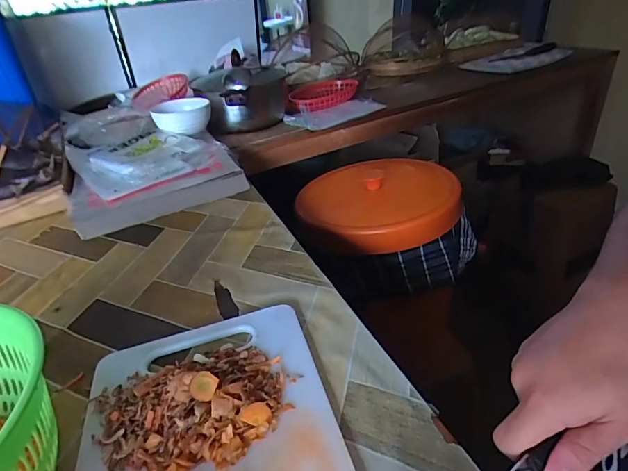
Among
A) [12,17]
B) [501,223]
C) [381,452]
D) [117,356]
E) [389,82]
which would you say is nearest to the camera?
[381,452]

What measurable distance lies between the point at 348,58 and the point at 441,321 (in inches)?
37.84

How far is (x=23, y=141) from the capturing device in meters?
0.897

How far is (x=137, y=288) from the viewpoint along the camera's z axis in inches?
20.13

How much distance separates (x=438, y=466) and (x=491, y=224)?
1310 mm

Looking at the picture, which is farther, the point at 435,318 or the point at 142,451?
the point at 435,318

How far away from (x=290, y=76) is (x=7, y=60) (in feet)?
2.138

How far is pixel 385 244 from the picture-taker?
0.722 metres

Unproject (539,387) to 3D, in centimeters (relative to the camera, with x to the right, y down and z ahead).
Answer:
(13.2, 8.9, 23.8)

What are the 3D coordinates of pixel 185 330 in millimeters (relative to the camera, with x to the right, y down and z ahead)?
(-138, 101, 434)

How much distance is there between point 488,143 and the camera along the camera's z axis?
1.709 metres

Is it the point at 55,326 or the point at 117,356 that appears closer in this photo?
the point at 117,356

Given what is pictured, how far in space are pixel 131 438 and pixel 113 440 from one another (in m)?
0.015

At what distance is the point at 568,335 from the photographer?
247 mm

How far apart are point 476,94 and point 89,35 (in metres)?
1.078

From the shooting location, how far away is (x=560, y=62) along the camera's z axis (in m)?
1.296

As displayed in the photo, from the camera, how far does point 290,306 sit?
1.446 feet

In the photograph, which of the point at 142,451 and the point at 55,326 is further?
the point at 55,326

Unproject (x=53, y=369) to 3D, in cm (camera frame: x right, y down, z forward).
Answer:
(-26.1, 13.4, 40.7)

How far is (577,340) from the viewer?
240 mm

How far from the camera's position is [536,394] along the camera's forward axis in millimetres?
238

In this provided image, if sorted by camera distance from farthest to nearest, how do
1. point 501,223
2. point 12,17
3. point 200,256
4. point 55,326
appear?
1. point 501,223
2. point 12,17
3. point 200,256
4. point 55,326

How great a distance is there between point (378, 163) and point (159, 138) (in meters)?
0.482
